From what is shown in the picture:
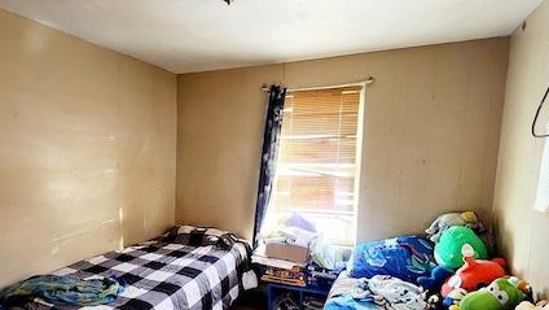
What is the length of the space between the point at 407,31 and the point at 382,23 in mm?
264

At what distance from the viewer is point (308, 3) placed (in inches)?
78.4

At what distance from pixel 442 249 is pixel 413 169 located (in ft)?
2.33

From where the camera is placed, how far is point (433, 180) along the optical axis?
2.76m

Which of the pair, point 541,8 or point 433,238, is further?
point 433,238

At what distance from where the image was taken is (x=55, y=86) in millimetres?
2126

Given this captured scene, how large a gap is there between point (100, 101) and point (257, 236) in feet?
6.11

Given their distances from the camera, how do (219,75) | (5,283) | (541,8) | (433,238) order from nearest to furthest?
(5,283) < (541,8) < (433,238) < (219,75)

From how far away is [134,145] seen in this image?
2.87 metres

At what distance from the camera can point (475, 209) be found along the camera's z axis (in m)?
2.68

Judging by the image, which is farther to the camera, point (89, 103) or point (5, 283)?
point (89, 103)

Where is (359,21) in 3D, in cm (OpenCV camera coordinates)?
(53, -86, 230)

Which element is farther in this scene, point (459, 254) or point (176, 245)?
point (176, 245)

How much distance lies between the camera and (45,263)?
1998mm

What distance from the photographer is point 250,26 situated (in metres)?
2.29

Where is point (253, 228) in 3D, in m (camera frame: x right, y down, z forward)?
(-0.24, 0.75, 3.19)

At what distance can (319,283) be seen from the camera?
105 inches

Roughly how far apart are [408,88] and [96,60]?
254 centimetres

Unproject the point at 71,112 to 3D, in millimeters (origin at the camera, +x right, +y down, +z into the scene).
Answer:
(-1535, -323, 2245)

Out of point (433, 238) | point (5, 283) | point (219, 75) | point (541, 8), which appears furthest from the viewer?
point (219, 75)

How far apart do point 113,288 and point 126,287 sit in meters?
0.11

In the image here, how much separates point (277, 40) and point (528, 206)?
1901 mm

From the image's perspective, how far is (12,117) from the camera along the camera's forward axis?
1.84 metres
